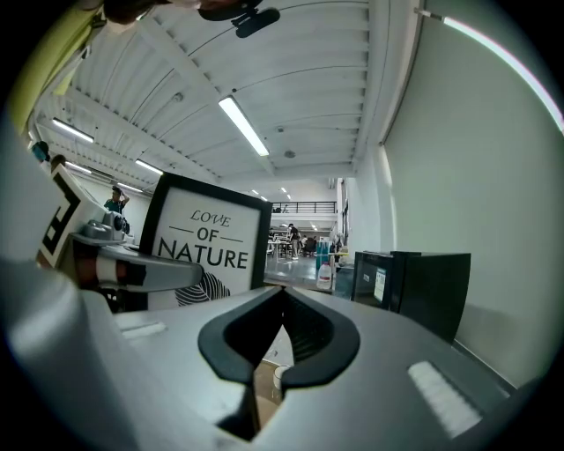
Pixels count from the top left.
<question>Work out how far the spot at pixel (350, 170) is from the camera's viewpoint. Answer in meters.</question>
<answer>2.746</answer>
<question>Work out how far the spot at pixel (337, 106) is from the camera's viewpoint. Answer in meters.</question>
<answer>1.436</answer>
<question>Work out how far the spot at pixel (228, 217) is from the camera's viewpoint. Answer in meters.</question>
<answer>0.166</answer>
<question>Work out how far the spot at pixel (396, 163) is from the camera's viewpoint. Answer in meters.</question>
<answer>1.318</answer>
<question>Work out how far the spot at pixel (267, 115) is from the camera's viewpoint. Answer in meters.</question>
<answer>1.725</answer>
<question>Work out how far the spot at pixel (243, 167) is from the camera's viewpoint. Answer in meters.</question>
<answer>3.366</answer>
